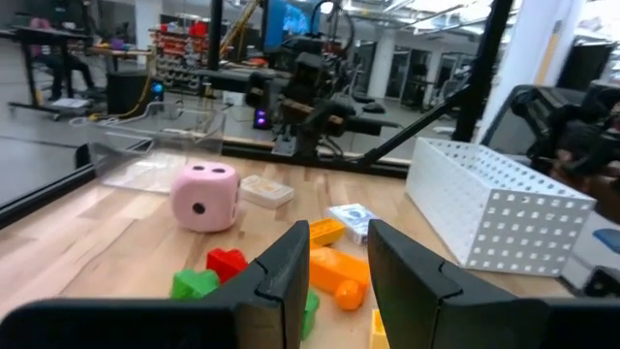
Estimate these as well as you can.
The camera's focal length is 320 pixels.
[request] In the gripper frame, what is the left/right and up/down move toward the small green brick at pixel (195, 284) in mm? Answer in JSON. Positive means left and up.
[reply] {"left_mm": 120, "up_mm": -136}
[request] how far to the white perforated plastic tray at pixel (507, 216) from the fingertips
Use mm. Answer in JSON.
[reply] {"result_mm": 377}
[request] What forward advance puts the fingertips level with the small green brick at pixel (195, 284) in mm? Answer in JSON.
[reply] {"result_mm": 142}
